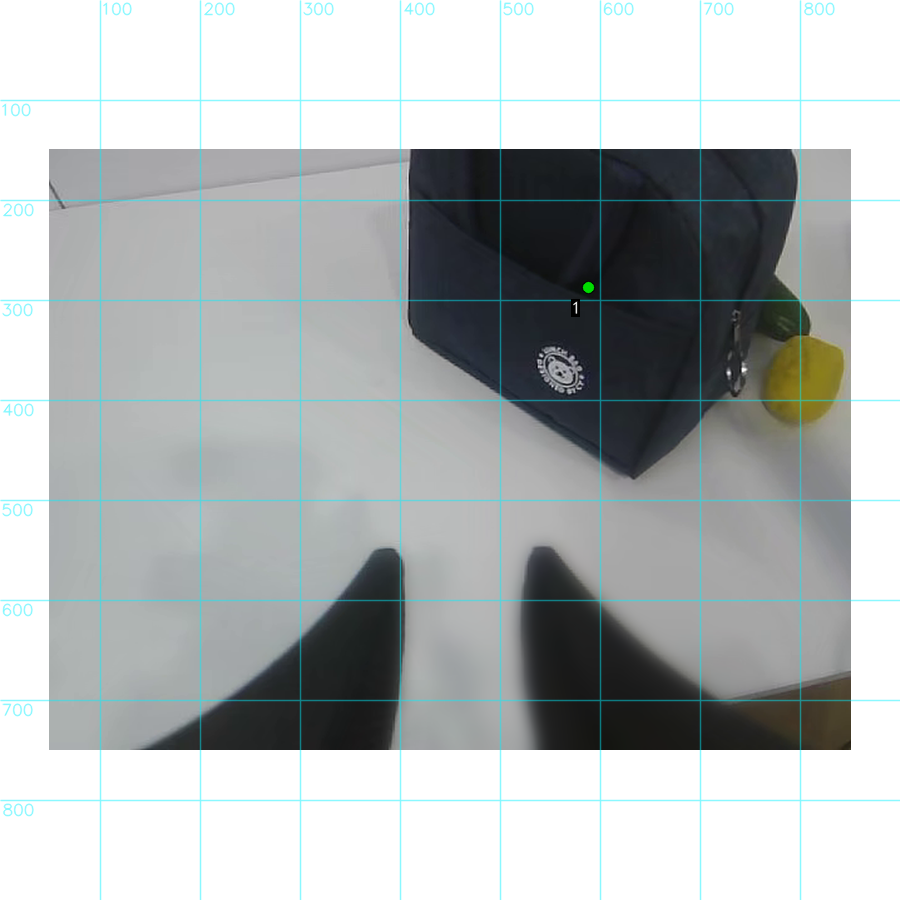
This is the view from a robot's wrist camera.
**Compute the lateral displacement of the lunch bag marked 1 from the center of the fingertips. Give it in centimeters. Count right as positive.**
7.0

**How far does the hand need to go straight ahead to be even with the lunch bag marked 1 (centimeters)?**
23.4

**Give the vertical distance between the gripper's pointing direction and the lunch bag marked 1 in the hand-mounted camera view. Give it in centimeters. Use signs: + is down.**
-2.5

